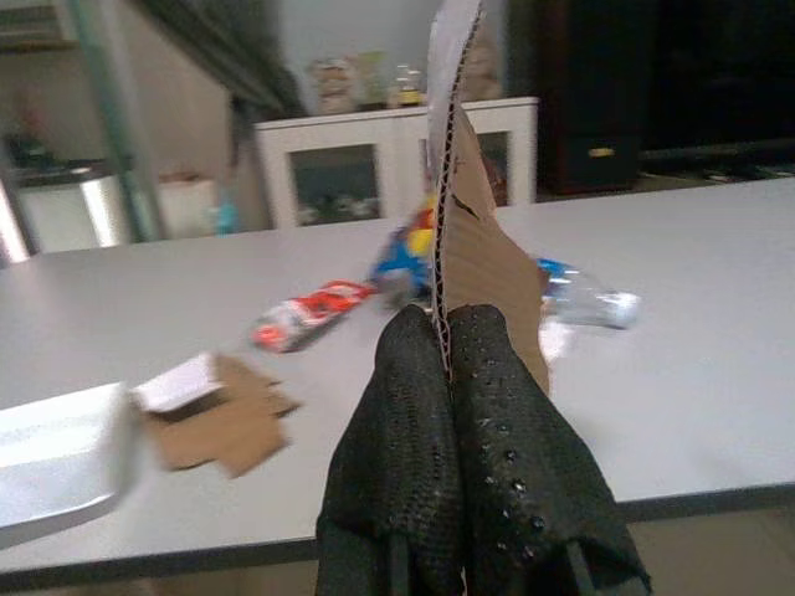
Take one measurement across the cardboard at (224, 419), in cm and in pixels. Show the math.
Actual span ~ 9.5 cm
Endpoints: (166, 464), (274, 381)
Span in the image = sqrt((274 - 166)**2 + (464 - 381)**2) = 136 px
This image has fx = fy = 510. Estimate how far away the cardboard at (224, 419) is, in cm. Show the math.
Distance = focal length * actual span / span in the image = 510 * 9.5 / 136 = 35.6 cm
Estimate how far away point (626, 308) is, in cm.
42.3
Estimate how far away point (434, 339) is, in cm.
8.6
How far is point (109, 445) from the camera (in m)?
0.319
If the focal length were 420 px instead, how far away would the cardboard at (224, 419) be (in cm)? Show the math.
Distance = focal length * actual span / span in the image = 420 * 9.5 / 136 = 29.3 cm
